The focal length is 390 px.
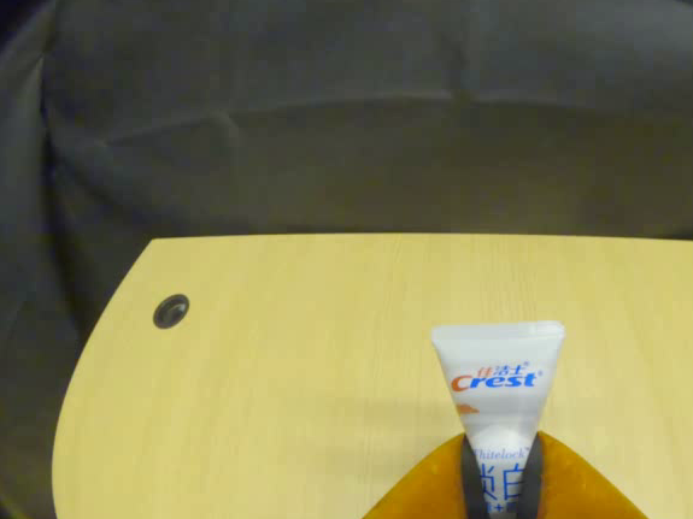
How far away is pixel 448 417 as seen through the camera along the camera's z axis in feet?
1.047

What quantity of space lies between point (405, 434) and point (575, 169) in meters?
0.394

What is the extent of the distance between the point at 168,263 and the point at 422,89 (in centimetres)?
49.5

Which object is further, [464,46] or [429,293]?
[429,293]

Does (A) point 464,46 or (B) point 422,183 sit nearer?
(A) point 464,46

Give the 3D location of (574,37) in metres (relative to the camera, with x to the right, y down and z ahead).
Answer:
(0.205, -0.274, 0.290)

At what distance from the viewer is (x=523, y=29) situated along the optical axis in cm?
30.9

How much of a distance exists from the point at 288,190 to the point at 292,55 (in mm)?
216

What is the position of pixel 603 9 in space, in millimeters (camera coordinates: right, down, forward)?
(221, -307, 252)

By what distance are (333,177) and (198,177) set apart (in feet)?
0.787

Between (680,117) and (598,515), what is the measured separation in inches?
18.63

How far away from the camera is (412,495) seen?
98mm

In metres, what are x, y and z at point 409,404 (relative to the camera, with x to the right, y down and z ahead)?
(0.052, 0.155, 0.341)

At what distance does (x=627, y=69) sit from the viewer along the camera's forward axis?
0.287 meters

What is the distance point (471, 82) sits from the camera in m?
0.373

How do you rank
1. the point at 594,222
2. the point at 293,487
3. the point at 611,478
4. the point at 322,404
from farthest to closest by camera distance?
the point at 594,222 → the point at 322,404 → the point at 293,487 → the point at 611,478

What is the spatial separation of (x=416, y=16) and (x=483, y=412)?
0.423 meters

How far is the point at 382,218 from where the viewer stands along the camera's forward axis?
541 millimetres

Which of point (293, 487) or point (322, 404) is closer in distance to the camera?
point (293, 487)

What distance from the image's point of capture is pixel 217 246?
0.619 meters

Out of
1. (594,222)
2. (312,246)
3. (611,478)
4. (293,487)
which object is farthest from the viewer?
(312,246)

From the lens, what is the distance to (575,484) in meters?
0.085

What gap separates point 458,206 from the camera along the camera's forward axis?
49.1 cm
